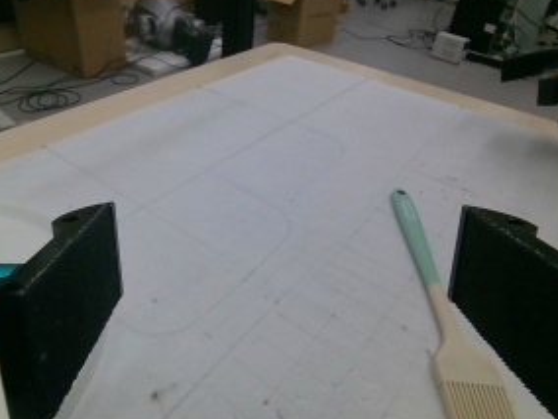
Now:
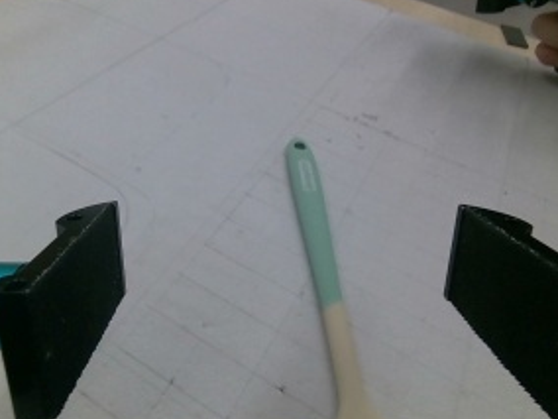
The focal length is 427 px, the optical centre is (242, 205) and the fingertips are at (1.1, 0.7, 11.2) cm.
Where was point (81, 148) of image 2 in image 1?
[252, 186]
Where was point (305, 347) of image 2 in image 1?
[417, 307]
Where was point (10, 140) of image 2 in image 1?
[207, 178]
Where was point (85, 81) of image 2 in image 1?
[247, 146]
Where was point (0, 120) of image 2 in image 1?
[199, 167]
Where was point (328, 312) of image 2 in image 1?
[430, 288]
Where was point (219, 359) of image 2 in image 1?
[361, 307]
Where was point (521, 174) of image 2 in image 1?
out of view
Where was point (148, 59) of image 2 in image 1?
[286, 134]
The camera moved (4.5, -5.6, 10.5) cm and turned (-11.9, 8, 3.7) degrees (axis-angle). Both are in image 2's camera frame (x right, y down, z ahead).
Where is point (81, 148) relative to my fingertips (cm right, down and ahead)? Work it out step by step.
Match in image 1: (252, 186)
Lens distortion: small
With the camera's turn undone = (252, 186) rotated by (11.9, -8, -3.7) degrees = (187, 96)
Shift in x = 187 - 81 = 106 px
Pixels from centre = 187 - 242 = -55 px
Depth = (focal length · move right - pixels from centre · move ahead) / shift = (427 · 4.5 - (-55) · 10.5) / 106 = (1921.5 - (-577.5)) / 106 = 2499 / 106 = 23.6 cm
Right of the camera = (x - centre x) · depth / focal length = (81 - 242) · 23.6 / 427 = -8.9 cm
Down from the camera = (y - centre y) · depth / focal length = (148 - 205) · 23.6 / 427 = -3.2 cm
From the fingertips = (right, down, depth) - fingertips = (-8.9, -3.2, 23.6) - (1.1, 0.7, 11.2) = (-10.0, -3.9, 12.4) cm
Between the fingers? no
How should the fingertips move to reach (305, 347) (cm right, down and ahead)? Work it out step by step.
Match in image 1: (417, 307)
Lens distortion: small
With the camera's turn undone = (417, 307) rotated by (11.9, -8, -3.7) degrees = (350, 205)
Shift in y = 205 - 347 = -142 px
Pixels from centre = 205 - 205 = 0 px
Depth = (focal length · move down - pixels from centre · move ahead) / shift = (427 · (-5.6) - 0 · 10.5) / (-142) = (-2391.2 - 0) / (-142) = -2391.2 / (-142) = 16.8 cm
Right of the camera = (x - centre x) · depth / focal length = (305 - 242) · 16.8 / 427 = 2.5 cm
Down from the camera = (y - centre y) · depth / focal length = (347 - 205) · 16.8 / 427 = 5.6 cm
From the fingertips = (right, down, depth) - fingertips = (2.5, 5.6, 16.8) - (1.1, 0.7, 11.2) = (1.4, 4.9, 5.6) cm
Between the fingers? no
